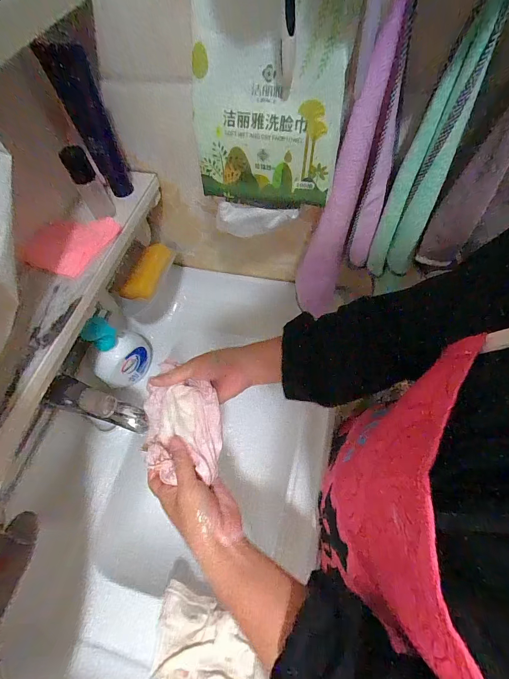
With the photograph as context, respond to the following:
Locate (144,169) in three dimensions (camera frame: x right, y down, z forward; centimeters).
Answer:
(-18.0, -27.8, 50.6)

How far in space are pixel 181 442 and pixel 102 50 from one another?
0.49m

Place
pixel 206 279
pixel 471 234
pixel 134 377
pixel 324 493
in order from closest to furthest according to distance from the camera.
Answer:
pixel 471 234 < pixel 324 493 < pixel 134 377 < pixel 206 279

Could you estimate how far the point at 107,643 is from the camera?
1.410ft

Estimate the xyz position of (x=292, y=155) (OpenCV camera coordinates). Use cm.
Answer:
(4.0, -19.8, 33.3)

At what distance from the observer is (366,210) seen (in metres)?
0.42

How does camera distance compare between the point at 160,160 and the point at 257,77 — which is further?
the point at 160,160

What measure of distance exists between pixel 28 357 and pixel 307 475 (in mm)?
410

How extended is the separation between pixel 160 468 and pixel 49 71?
481mm

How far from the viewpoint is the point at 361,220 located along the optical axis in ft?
1.41

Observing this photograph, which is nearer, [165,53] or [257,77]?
[257,77]

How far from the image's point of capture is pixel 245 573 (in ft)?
0.96

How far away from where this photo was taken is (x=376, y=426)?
305 mm

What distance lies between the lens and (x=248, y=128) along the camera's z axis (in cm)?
32.4

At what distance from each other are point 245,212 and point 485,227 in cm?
27.9

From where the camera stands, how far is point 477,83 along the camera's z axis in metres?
0.28

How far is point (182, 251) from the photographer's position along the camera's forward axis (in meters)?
0.67

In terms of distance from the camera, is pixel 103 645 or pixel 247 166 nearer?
pixel 247 166

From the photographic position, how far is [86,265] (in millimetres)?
420

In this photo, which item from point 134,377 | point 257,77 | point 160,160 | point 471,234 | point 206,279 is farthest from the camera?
point 206,279

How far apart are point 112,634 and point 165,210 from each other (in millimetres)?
674

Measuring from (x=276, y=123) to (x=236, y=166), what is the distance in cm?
6.4

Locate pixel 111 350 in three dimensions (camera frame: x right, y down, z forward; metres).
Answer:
(-0.247, 0.019, 0.537)
